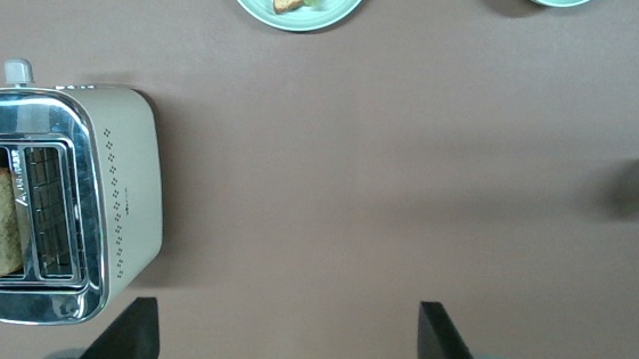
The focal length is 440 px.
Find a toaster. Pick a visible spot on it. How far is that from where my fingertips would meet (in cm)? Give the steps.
Where the fingertips would meet: pixel (289, 325), depth ≈ 16.4 cm
Toaster: pixel (76, 145), depth ≈ 43.4 cm
Ahead = object depth - fingertip depth = 43.4 - 16.4 = 27.0 cm
Right of the fingertips ≈ -22.7 cm
Down from the fingertips ≈ -7.5 cm
Straight-line distance = sqrt(ahead^2 + right^2 + down^2) = sqrt(27.0^2 + (-22.7)^2 + (-7.5)^2) = 36.1 cm
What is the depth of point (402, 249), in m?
0.626
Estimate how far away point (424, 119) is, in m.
0.593
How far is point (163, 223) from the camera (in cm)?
63.2
